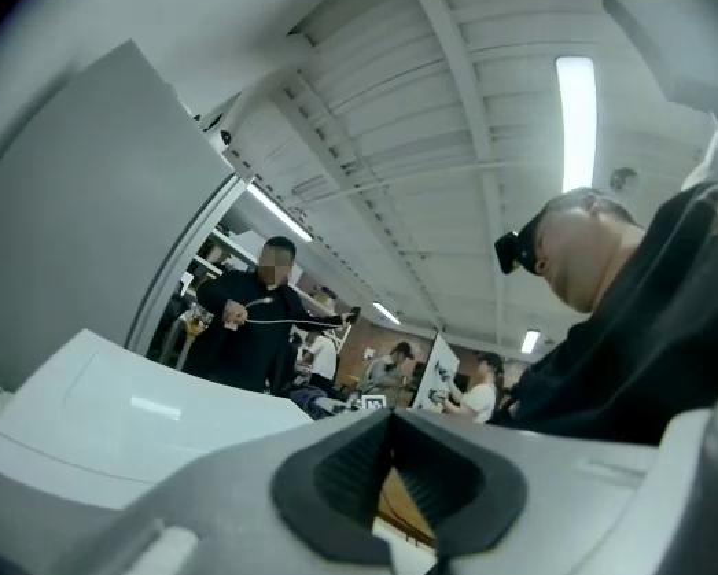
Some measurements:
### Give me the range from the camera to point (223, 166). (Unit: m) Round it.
around 0.47 metres

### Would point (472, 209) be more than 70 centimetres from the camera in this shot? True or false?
true

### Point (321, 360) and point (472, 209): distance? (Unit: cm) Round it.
around 256 centimetres

